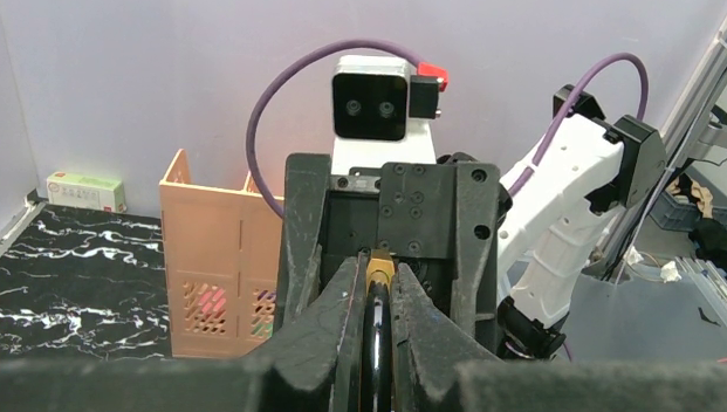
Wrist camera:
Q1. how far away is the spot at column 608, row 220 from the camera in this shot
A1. About 512 millimetres.

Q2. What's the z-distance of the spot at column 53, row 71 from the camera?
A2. About 783 millimetres.

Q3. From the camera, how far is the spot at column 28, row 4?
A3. About 728 millimetres.

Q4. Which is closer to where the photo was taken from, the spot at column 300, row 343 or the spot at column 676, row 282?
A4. The spot at column 300, row 343.

